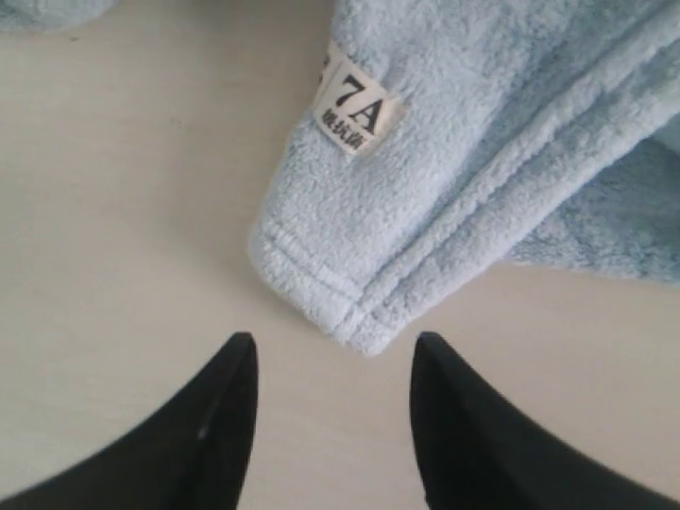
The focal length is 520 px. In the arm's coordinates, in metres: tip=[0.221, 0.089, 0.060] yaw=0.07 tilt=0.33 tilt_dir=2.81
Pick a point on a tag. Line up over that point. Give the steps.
Tag: at (354, 112)
Going straight down, the gripper lands at: (384, 295)
Offset right in the picture: about -0.009 m
Offset up in the picture: about 0.058 m
Picture right, in the arm's axes = (cos(yaw), sin(yaw)) = (cos(0.07), sin(0.07)) = (0.998, 0.070)
Picture up, in the arm's axes = (-sin(yaw), cos(yaw)) = (-0.070, 0.998)
Move = offset right * picture right + offset up * picture up = -0.009 * (0.998, 0.070) + 0.058 * (-0.070, 0.998) = (-0.013, 0.057) m
Goal = tip + move = (0.221, 0.089) + (-0.013, 0.057) = (0.208, 0.146) m
Length of the move = sqrt((-0.013)^2 + 0.057^2) = 0.058 m
Already lined up (within 0.02 m)? 0.058 >= 0.02, so no
